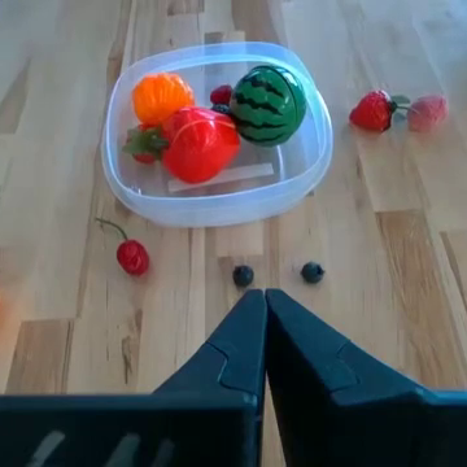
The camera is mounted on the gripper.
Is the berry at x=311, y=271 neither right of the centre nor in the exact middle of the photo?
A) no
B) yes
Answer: A
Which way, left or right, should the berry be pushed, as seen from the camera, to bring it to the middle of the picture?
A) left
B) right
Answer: A
